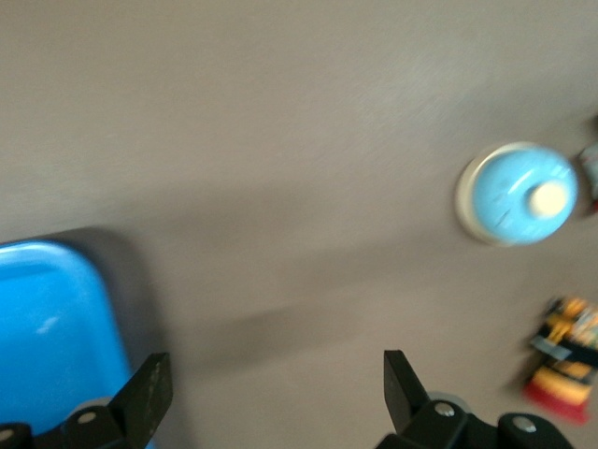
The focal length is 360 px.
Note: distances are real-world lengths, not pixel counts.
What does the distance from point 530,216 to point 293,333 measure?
0.17 m

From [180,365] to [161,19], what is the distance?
222 millimetres

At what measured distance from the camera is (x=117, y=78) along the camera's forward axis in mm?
217

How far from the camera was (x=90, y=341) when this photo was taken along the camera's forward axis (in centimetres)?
24.0

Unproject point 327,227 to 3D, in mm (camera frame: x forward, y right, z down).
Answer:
(240, 17, 1)

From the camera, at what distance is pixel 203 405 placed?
255 millimetres

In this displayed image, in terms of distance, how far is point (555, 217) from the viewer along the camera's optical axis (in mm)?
208

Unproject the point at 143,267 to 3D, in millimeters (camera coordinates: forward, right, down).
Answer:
(237, -104, 27)

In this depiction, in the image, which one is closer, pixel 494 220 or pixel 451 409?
pixel 451 409

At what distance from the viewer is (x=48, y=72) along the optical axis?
0.703 feet

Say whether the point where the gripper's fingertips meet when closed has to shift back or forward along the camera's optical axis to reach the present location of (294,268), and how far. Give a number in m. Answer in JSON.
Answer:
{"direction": "forward", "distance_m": 0.079}

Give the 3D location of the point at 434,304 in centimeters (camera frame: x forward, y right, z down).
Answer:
(25.3, 9.4, 5.5)

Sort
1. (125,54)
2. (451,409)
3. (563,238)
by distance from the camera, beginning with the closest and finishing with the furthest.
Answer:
(451,409)
(125,54)
(563,238)

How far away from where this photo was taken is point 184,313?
0.799ft

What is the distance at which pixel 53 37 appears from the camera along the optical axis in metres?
0.21

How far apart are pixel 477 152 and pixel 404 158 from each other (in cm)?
5.0

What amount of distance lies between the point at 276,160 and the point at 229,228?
2.11 inches

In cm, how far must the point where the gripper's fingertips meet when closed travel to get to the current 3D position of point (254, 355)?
9.5

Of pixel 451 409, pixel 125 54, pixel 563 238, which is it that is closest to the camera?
pixel 451 409

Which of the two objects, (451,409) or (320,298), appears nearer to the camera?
(451,409)

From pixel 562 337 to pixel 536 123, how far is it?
0.14 meters

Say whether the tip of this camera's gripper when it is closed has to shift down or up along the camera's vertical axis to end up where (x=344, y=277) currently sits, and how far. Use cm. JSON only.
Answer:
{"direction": "up", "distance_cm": 2.5}

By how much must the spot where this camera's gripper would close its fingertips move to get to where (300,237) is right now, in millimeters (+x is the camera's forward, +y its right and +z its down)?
(76, 10, -52)

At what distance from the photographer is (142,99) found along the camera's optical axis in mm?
220

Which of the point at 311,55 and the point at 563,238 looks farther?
the point at 563,238

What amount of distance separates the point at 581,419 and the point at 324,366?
17.1 centimetres

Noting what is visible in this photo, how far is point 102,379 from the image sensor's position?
244 millimetres
